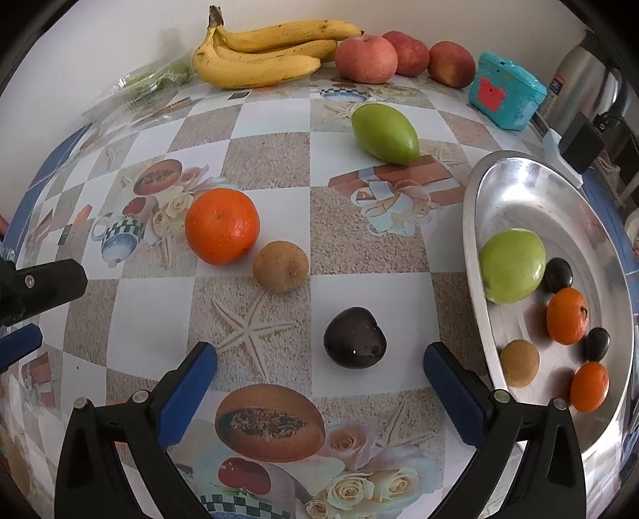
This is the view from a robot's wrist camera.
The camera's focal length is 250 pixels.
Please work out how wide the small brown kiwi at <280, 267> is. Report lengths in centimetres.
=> 2.6
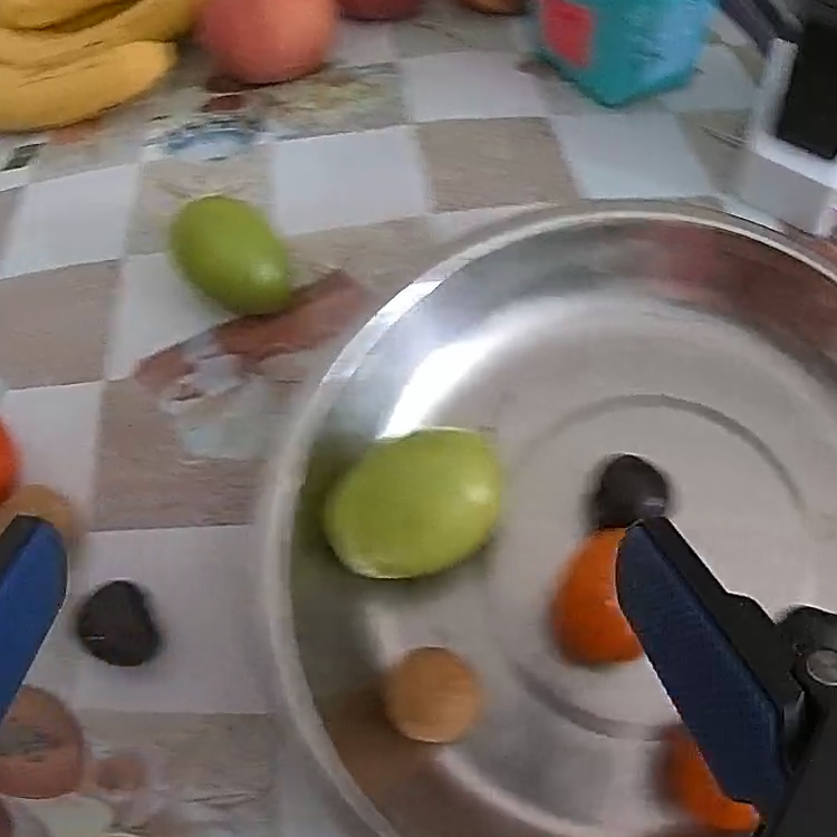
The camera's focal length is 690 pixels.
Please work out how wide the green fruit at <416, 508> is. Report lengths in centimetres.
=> 5.1
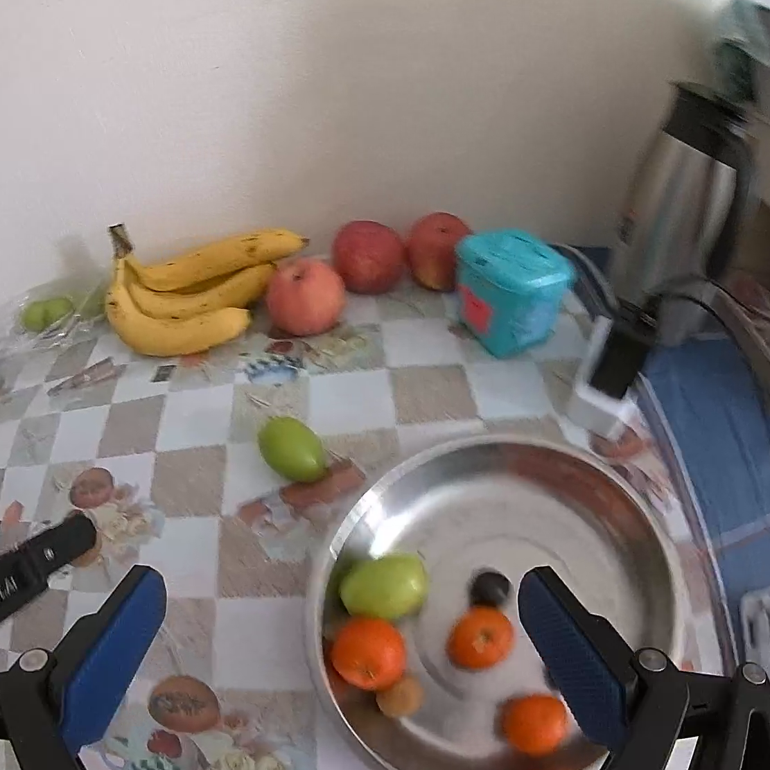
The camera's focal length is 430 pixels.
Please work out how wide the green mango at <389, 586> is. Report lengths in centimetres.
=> 5.1
